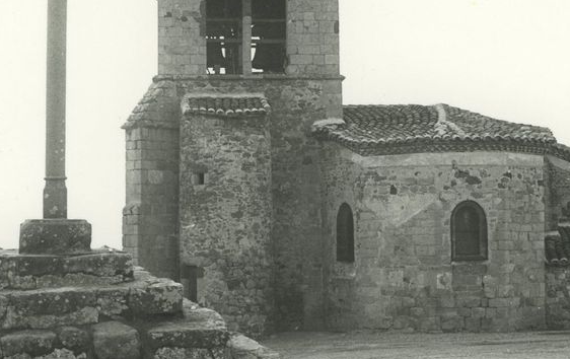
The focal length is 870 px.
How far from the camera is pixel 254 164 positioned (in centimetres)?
1958

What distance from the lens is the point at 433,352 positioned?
49.4 feet

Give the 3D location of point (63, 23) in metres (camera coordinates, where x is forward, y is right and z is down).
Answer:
(8.26, -2.13, -1.50)

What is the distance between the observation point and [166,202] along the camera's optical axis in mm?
20481

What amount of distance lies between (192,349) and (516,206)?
13.7 metres

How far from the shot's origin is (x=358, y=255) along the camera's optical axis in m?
19.4

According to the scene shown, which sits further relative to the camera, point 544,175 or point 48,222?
point 544,175

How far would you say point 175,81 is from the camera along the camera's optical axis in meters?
21.2

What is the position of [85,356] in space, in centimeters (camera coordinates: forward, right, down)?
(665, -154, 137)

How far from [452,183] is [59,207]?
1228cm

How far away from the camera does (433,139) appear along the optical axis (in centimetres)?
1871

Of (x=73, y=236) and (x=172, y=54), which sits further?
(x=172, y=54)

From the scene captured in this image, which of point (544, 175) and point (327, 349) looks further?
point (544, 175)

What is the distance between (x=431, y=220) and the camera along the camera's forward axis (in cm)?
1876

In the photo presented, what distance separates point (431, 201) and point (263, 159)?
3.86 m

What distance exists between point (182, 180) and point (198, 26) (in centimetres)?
414

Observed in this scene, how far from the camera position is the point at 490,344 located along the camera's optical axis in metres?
16.3

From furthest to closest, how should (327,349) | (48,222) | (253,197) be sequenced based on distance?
(253,197), (327,349), (48,222)

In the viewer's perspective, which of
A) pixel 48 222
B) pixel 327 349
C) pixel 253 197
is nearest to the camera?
pixel 48 222

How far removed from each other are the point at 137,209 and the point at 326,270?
4697 millimetres

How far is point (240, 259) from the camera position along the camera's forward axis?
19312 millimetres

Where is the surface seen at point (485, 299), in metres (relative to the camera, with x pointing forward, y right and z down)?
(18.77, 4.29, 2.58)

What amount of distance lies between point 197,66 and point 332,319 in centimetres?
695
